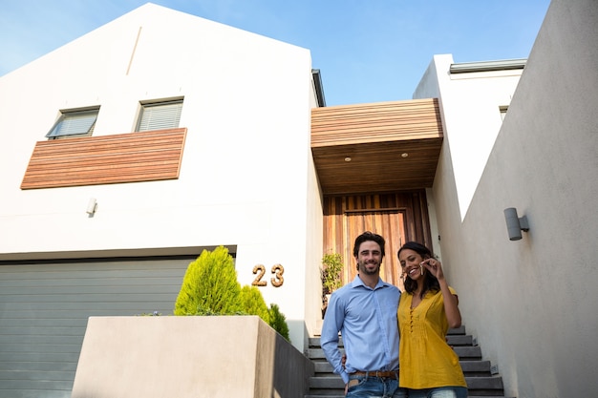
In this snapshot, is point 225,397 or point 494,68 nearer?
point 225,397

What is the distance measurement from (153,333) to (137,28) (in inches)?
302

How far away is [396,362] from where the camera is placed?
6.31 ft

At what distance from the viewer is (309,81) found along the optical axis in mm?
7078

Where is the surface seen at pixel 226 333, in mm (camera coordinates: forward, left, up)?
(2643, 490, -914)

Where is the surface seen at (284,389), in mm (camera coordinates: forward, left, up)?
(3316, 126, -1627)

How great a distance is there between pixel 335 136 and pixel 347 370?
5120mm

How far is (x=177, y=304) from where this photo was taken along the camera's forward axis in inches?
165

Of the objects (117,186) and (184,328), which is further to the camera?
(117,186)

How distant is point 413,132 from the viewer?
6.53 m

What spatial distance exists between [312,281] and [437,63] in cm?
435

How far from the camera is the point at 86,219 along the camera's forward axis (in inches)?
259

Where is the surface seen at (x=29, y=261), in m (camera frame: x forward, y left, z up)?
(6.91, 4.79, -1.10)

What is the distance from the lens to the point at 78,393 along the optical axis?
2.71 m

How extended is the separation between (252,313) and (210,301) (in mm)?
808

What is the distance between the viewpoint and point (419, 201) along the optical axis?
26.0ft

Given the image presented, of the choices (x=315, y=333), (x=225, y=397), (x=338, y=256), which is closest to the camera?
(x=225, y=397)

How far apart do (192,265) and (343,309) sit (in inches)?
104

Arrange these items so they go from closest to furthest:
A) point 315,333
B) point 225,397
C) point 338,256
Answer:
1. point 225,397
2. point 315,333
3. point 338,256

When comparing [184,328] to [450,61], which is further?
[450,61]

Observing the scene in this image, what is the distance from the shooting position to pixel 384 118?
668 cm

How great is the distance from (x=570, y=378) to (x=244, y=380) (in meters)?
2.07

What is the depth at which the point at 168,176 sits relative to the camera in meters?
6.55
